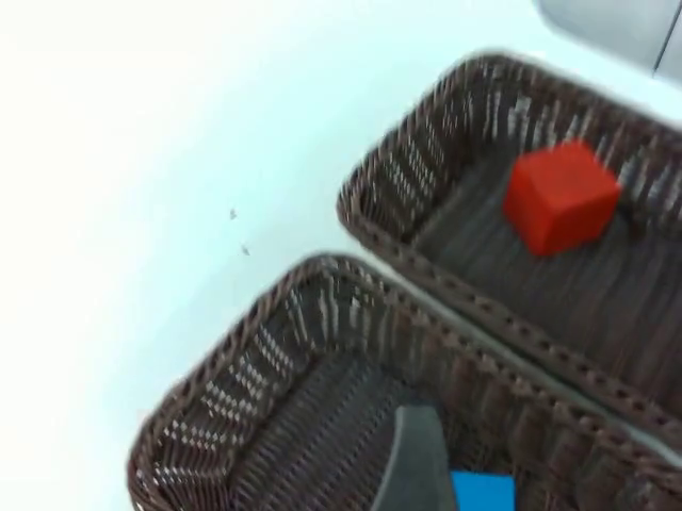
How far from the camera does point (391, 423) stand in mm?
410

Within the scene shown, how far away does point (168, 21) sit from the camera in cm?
64.3

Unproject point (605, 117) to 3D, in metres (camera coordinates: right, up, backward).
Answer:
(0.181, 0.107, -0.446)

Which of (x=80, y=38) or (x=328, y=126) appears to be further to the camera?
(x=80, y=38)

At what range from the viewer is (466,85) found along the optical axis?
469mm

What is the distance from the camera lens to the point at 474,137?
0.498 metres

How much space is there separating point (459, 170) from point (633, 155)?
119 mm

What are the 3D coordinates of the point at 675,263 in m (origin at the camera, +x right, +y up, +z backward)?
(0.226, 0.007, -0.441)

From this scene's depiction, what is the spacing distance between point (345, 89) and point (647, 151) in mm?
256

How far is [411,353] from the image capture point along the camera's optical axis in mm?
409

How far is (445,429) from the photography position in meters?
0.404

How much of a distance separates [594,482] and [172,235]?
1.133 ft

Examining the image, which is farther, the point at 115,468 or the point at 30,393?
the point at 30,393

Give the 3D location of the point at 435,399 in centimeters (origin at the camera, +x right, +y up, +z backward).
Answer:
(6.1, -8.0, -41.3)

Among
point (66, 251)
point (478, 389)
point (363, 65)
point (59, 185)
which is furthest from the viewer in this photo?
point (363, 65)

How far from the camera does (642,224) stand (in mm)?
460

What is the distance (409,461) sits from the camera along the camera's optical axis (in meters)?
0.092

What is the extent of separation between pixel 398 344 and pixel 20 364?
27.2cm

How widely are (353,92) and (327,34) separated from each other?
0.079m

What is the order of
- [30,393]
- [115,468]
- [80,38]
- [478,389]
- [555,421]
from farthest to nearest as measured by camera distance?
[80,38] → [30,393] → [115,468] → [478,389] → [555,421]

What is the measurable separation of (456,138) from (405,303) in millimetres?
157

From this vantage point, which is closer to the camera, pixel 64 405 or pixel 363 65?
pixel 64 405

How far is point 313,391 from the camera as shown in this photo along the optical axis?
0.425 meters
